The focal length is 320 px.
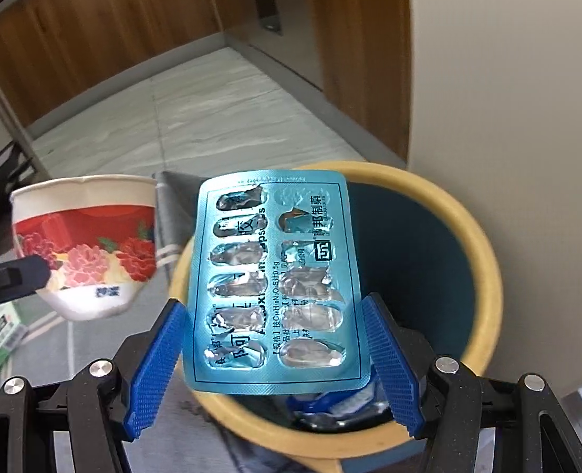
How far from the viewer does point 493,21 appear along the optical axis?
0.149 meters

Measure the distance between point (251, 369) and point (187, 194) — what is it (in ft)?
1.257

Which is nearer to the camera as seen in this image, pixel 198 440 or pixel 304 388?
pixel 304 388

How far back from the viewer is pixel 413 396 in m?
0.067

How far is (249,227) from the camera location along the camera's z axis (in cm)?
13.2

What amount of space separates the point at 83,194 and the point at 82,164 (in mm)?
1077

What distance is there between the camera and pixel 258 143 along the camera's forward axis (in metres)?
0.831

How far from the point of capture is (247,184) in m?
0.142

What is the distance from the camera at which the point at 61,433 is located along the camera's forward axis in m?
0.203

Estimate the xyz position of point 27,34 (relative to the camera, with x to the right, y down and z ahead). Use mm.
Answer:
(-1268, -963, 929)

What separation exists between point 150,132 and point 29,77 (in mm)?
939

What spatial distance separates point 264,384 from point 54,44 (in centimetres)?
177.2

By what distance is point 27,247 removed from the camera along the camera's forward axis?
13.6cm

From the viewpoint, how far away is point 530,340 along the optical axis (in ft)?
0.783

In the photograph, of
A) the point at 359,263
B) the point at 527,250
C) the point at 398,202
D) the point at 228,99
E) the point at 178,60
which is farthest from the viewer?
the point at 178,60

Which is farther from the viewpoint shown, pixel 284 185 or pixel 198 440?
pixel 198 440

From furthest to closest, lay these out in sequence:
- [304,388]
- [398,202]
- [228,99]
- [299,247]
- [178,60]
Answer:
1. [178,60]
2. [228,99]
3. [398,202]
4. [299,247]
5. [304,388]

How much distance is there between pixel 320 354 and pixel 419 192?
214 mm

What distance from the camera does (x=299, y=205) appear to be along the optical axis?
0.136m

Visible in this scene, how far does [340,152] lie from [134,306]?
600mm

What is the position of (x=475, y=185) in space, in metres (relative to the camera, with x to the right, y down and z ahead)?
(0.165, -0.044, 0.252)

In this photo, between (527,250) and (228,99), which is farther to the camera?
(228,99)

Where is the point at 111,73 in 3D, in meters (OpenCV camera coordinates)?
(-0.908, -0.825, 1.308)
